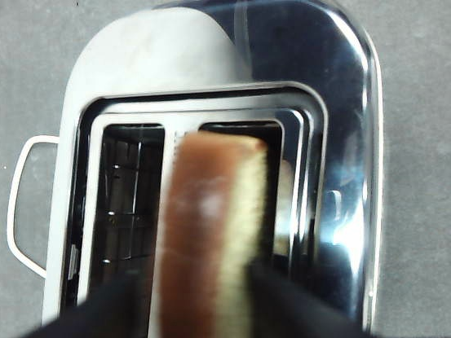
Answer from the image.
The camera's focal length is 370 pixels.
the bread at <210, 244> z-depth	131 millimeters.
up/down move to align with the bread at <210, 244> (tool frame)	9 millimeters up.
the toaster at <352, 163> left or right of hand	Right.
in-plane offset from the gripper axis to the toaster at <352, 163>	54 millimeters right, then 37 millimeters up.
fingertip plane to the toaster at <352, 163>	10 millimeters.
